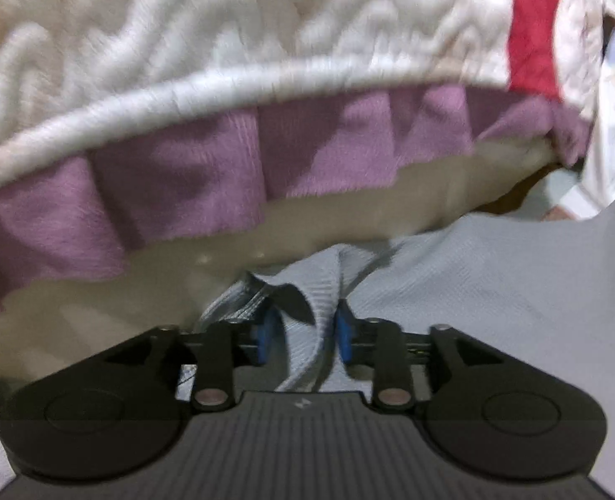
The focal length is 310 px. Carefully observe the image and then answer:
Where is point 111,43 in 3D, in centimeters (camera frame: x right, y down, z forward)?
(-6.0, -6.3, 6.5)

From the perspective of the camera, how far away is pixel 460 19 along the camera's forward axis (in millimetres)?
112

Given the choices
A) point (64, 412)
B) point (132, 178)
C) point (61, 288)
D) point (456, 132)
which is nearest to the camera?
point (64, 412)

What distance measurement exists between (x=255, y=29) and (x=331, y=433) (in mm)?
116

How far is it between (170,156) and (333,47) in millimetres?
73

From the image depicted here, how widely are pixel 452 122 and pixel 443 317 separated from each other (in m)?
0.112

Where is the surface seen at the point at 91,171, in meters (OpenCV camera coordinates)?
(-0.074, -0.026, 0.085)

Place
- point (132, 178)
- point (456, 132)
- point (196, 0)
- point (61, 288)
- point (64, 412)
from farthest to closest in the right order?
point (456, 132)
point (61, 288)
point (132, 178)
point (196, 0)
point (64, 412)

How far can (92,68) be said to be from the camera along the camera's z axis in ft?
0.219

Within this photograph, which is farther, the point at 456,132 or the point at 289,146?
the point at 456,132

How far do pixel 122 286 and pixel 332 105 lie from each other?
0.129 metres

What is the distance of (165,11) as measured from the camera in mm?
68

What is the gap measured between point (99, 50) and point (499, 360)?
0.150 m

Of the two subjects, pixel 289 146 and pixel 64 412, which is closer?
pixel 64 412

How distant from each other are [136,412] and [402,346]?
7.3 cm

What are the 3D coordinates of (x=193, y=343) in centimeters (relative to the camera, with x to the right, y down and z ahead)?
(-3.6, 3.0, 9.1)

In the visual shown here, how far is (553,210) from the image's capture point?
251 millimetres

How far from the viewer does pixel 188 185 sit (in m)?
0.106

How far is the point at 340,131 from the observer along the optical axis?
4.83 inches

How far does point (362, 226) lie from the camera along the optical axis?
0.615 ft

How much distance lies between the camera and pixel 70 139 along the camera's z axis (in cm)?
7.4

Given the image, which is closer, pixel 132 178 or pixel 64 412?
pixel 64 412

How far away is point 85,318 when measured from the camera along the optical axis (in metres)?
0.132
